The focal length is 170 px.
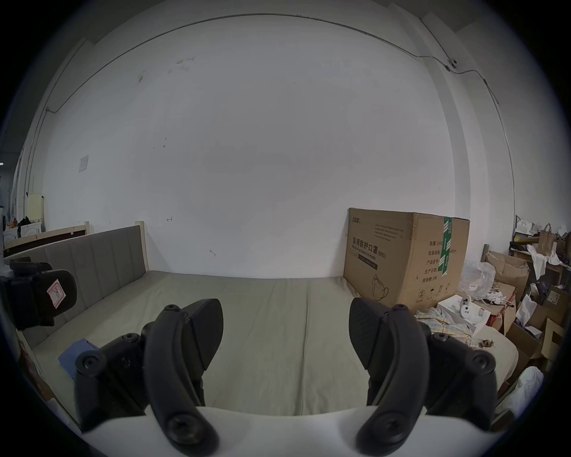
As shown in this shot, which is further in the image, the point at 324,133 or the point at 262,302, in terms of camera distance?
the point at 324,133

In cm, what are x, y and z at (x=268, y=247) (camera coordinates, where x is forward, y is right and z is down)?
(109.9, -11.3, 12.4)

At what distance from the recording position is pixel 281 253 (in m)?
1.112

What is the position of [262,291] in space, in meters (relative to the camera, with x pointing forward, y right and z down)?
(0.912, -0.132, 0.357)

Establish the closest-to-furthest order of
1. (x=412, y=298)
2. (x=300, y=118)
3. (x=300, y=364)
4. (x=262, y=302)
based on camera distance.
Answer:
(x=300, y=364)
(x=412, y=298)
(x=262, y=302)
(x=300, y=118)

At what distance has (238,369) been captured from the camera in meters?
0.381

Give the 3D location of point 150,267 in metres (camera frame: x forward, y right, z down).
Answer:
(1.037, -1.073, 0.308)

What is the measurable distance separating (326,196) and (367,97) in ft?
3.063

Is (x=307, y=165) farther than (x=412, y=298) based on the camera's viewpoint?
Yes

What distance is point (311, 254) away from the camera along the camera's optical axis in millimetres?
1132

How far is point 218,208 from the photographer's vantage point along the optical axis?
1040 millimetres

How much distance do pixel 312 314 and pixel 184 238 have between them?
0.945 m

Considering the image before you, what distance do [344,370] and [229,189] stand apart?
3.594 ft

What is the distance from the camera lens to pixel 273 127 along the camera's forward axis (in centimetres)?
100.0

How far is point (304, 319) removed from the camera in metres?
0.665

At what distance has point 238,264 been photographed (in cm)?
109.5

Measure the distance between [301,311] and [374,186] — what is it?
3.165 ft

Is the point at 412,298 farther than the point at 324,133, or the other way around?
the point at 324,133

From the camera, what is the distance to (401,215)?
0.585m

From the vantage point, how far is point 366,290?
826 millimetres

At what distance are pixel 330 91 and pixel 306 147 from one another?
0.547 metres

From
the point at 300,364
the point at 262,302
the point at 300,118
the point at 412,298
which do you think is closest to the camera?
the point at 300,364

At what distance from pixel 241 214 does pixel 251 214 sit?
66 millimetres
